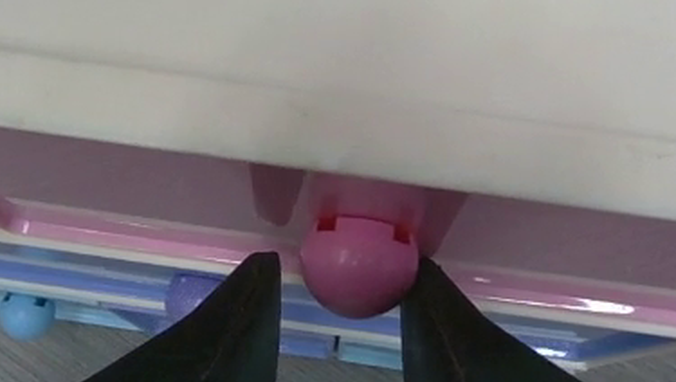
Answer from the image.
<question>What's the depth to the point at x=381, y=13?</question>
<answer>Measured from the camera, the point at x=381, y=13 is 4.1 in away.</answer>
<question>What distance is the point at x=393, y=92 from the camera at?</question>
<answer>Relative to the camera, the point at x=393, y=92 sits at a depth of 4.0 in.</answer>
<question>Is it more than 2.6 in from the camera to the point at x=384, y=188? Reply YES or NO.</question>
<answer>YES.</answer>
